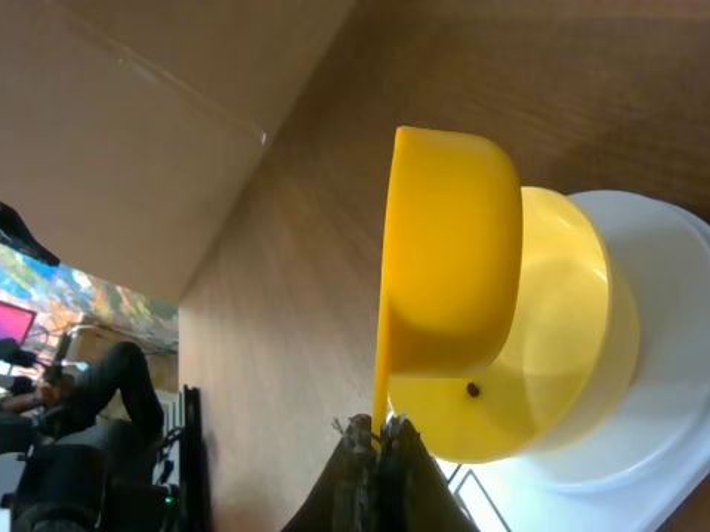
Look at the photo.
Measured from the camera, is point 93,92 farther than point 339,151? Yes.
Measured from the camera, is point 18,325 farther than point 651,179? Yes.
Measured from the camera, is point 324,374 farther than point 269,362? No.
